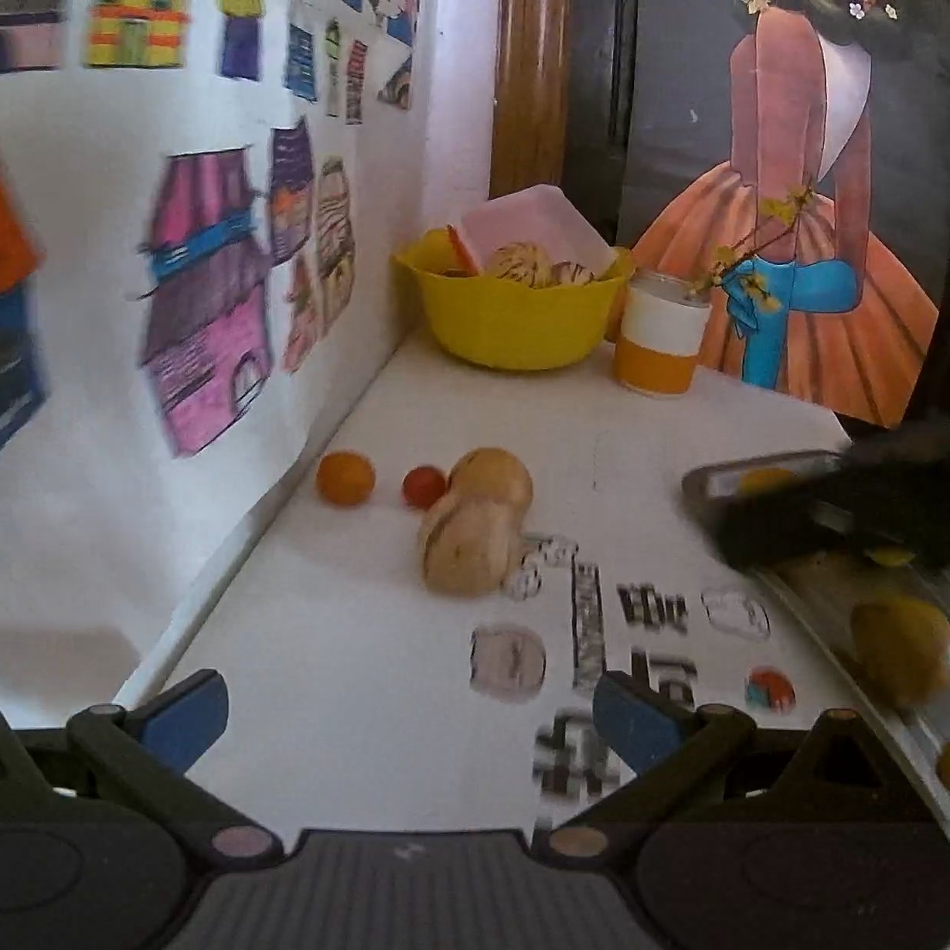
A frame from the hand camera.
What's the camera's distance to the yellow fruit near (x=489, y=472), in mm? 297 millimetres
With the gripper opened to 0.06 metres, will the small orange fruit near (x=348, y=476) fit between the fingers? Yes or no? yes
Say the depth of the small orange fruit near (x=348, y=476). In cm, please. 31 centimetres
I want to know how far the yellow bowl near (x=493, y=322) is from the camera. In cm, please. 44 centimetres
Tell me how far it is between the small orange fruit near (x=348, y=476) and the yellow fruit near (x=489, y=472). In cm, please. 8 centimetres
